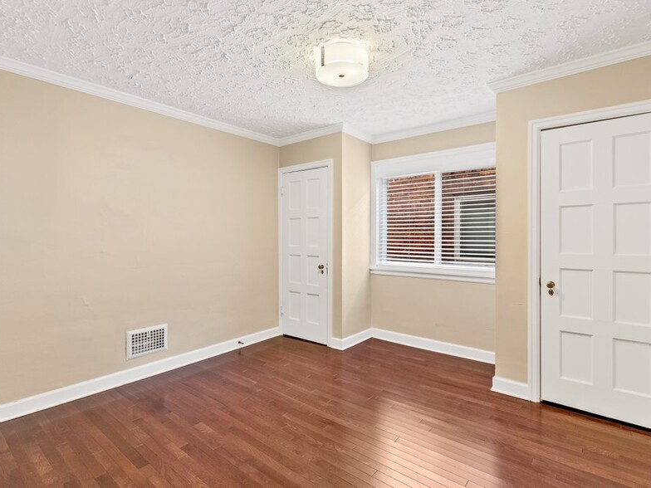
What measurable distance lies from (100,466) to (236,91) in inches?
115

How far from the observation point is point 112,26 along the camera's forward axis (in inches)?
83.6

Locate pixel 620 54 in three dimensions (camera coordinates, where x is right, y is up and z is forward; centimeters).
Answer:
(206, 132, 231)

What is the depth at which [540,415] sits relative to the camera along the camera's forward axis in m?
2.51

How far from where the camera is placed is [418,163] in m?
4.10

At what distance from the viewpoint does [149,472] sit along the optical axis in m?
1.99

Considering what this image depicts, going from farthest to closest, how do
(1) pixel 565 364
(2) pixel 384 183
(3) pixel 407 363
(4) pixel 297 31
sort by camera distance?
(2) pixel 384 183 → (3) pixel 407 363 → (1) pixel 565 364 → (4) pixel 297 31

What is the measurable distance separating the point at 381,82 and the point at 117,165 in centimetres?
247

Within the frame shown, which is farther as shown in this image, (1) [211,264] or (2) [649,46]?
(1) [211,264]

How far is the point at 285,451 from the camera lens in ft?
7.10

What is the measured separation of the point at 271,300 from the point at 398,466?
2.86 meters

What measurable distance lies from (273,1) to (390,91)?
56.9 inches

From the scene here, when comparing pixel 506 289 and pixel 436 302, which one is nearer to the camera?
pixel 506 289

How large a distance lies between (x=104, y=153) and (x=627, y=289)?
4.30 m

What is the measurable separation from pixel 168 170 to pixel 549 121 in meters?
3.47

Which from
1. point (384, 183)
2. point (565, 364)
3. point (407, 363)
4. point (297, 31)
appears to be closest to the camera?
point (297, 31)

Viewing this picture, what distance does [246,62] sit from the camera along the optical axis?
2.54 meters

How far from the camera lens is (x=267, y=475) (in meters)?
1.95

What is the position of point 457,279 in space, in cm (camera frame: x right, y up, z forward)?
(149, -39, 377)

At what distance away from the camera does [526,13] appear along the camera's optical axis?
1950 millimetres

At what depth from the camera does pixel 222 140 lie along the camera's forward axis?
13.1 feet

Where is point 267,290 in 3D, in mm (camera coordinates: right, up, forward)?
(-756, -618, 4509)

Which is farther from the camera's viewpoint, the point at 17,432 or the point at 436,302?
the point at 436,302
